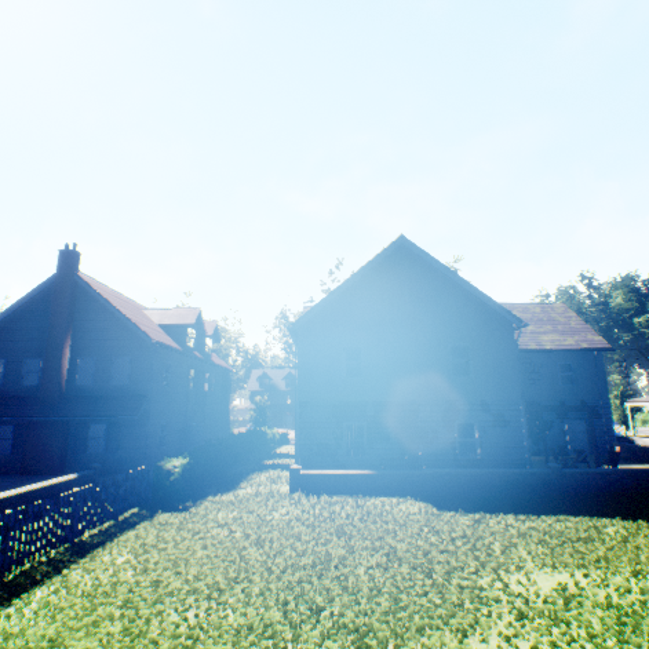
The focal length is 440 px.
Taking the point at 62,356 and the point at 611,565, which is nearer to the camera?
the point at 611,565

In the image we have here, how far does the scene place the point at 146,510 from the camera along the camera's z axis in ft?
49.5

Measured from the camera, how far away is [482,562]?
9.56 metres

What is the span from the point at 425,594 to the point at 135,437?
19475 mm

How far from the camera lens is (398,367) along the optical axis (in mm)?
20704

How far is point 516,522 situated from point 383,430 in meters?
7.66

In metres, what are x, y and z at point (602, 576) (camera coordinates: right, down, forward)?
(5.36, 4.86, 8.88)

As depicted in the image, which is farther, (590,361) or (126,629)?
(590,361)

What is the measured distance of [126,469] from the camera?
23.3 metres

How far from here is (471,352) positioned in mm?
20806

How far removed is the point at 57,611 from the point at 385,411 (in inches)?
580

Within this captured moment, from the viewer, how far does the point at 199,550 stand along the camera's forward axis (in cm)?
1058

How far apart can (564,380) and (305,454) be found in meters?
25.0

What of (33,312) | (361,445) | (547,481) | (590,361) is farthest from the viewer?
(590,361)

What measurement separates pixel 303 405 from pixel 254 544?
9.63 m

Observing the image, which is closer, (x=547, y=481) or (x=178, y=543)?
(x=178, y=543)

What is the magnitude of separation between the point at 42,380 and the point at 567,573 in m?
24.7

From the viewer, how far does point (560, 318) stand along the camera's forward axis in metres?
34.2

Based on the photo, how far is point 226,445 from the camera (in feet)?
83.1

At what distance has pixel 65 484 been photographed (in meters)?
16.3

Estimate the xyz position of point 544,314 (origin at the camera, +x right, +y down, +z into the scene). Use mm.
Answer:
(17217, -758, 34827)

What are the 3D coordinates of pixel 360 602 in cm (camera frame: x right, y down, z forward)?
(61, 478, 787)

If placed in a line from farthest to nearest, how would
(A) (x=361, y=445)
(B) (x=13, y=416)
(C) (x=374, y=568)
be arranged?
(B) (x=13, y=416) > (A) (x=361, y=445) > (C) (x=374, y=568)
